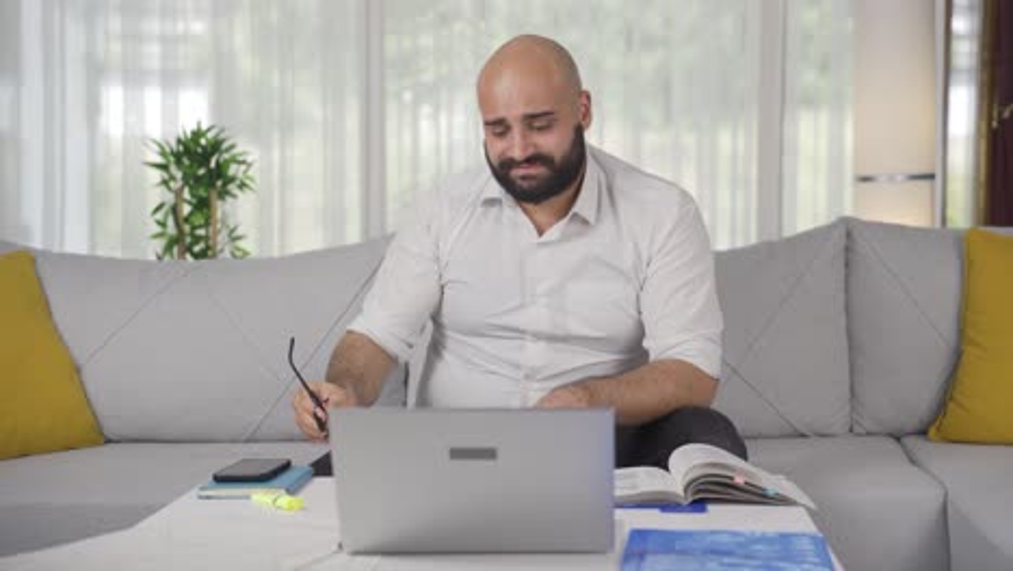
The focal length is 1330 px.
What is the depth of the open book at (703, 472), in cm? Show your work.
Edge pixels: (614, 496), (810, 499)
Physical size across the line of sight ≈ 23.0 cm
Size in the image = sqrt((810 - 614)^2 + (499 - 496)^2) = 196 px
Distance = focal length * physical size / size in the image = 1330 * 23.0 / 196 = 156.1 cm
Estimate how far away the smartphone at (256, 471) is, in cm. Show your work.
Edge pixels: (217, 470), (287, 470)
Physical size across the line of sight ≈ 9.0 cm
Size in the image = 287 - 217 = 70 px
Distance = focal length * physical size / size in the image = 1330 * 9.0 / 70 = 171.0 cm
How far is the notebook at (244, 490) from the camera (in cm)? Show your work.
Edge pixels: (198, 487), (312, 477)
Physical size across the line of sight ≈ 14.3 cm
Size in the image = sqrt((312 - 198)^2 + (487 - 477)^2) = 114 px
Distance = focal length * physical size / size in the image = 1330 * 14.3 / 114 = 166.8 cm
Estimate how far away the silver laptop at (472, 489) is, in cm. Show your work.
Edge pixels: (333, 480), (614, 480)
Physical size across the line of sight ≈ 27.5 cm
Size in the image = 614 - 333 = 281 px
Distance = focal length * physical size / size in the image = 1330 * 27.5 / 281 = 130.2 cm
